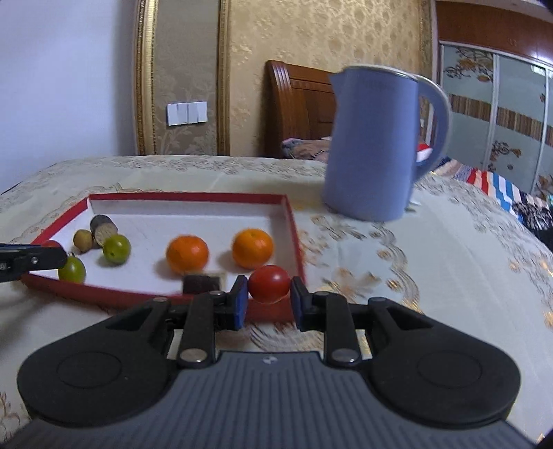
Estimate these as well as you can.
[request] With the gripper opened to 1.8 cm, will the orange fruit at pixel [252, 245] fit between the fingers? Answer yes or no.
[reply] No
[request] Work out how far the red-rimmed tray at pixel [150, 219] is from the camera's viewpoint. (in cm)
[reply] 35.0 cm
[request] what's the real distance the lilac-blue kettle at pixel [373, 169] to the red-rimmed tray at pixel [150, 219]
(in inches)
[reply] 13.1 in
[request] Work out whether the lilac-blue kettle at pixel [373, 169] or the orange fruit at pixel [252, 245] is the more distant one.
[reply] The lilac-blue kettle
